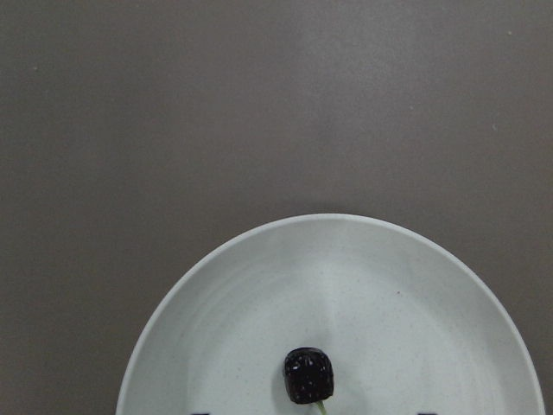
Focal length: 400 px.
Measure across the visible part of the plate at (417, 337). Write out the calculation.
Actual span ~ 16.9 cm
Edges: (153, 314), (507, 314)
Span in pixels = 507 - 153 = 354 px
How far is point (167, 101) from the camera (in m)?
0.235
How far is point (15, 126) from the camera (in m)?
0.225
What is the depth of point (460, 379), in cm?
20.7
